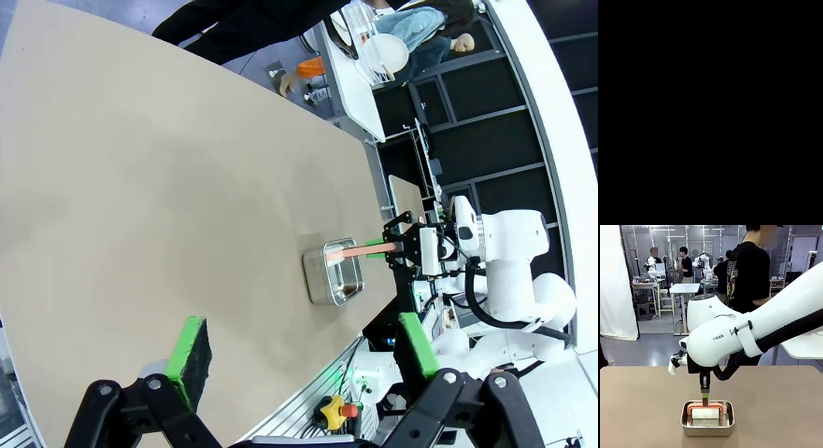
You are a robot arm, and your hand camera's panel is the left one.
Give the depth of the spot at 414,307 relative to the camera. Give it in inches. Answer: Roughly 79.9 in.
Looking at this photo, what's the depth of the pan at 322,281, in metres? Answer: Around 0.628 m.
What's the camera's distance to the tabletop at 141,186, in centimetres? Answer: Roughly 37.1 cm.
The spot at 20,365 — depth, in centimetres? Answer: Estimated at 20.4 cm.
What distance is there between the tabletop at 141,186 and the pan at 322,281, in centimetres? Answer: Somewhere around 37.5 cm.
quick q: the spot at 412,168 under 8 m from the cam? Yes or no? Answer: Yes
